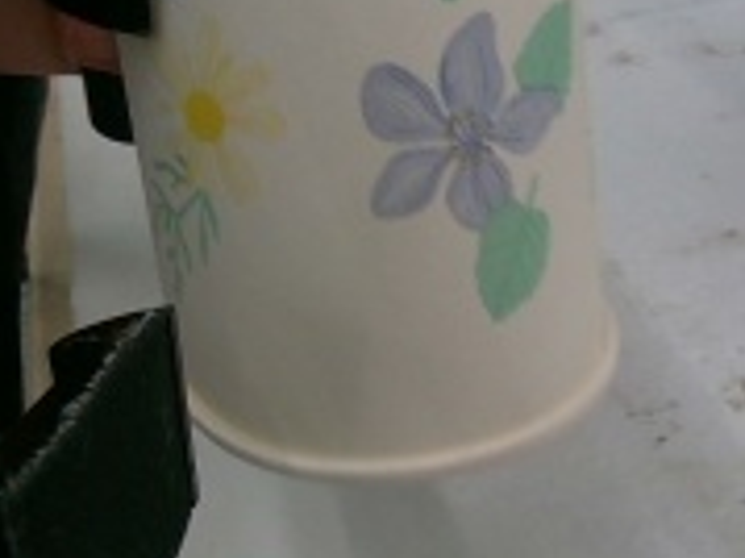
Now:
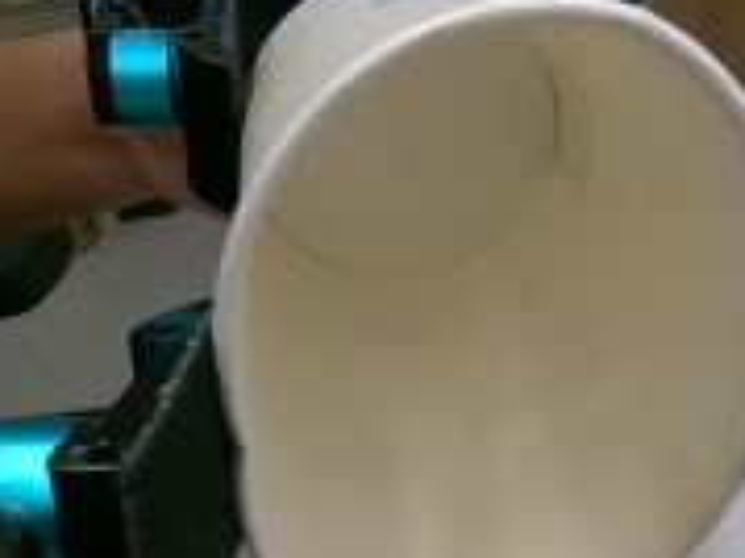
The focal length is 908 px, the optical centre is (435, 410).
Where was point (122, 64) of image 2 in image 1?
moved
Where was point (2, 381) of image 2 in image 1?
out of view
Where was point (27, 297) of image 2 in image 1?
out of view
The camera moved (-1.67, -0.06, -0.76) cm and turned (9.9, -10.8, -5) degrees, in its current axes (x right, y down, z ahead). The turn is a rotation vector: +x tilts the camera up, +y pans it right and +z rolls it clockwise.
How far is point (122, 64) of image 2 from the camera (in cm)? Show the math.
In image 1: it moved, so can't triangulate
Depth by eye ~ 14.0 cm
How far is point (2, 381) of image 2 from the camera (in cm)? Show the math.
In image 1: out of view, so can't triangulate
Depth by eye ~ 178.4 cm
